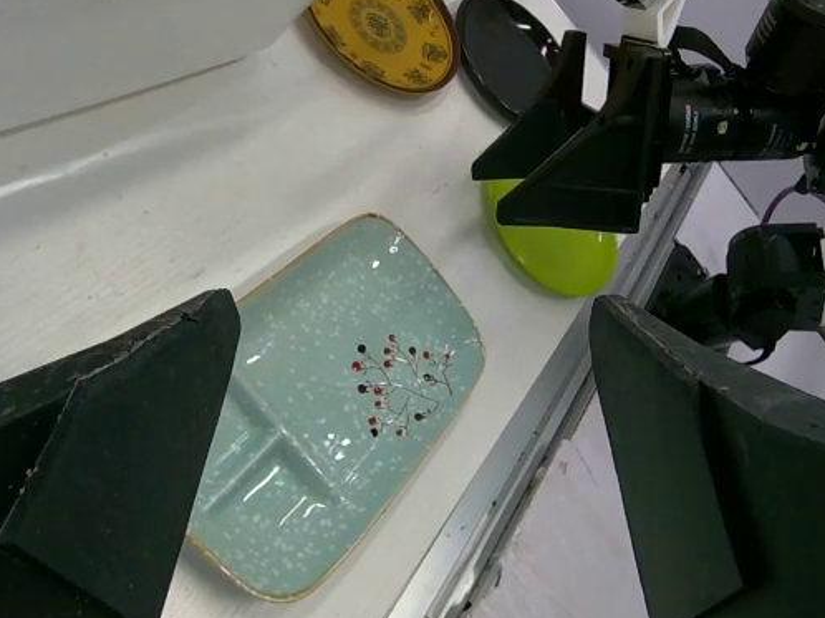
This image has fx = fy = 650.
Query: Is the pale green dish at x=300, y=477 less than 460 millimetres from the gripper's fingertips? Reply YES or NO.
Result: YES
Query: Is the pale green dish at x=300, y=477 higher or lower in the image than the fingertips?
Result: lower
